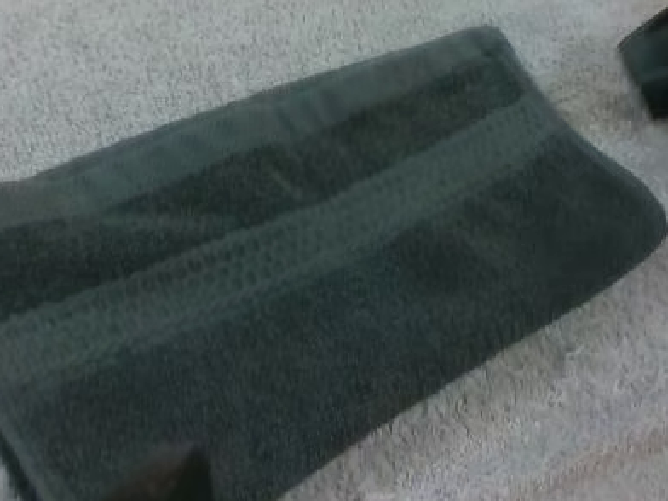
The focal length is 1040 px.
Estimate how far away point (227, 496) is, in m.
0.330
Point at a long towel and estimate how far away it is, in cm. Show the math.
Pixel: (297, 287)
Opposite edges: (231, 103), (343, 451)
Size in pixels = sqrt((343 - 231)^2 + (451 - 103)^2) = 366 px
Physical size: about 14.2 cm
Depth = focal length * physical size / size in pixels = 1040 * 14.2 / 366 = 40.3 cm
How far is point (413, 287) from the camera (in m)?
0.398
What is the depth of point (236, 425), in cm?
34.2
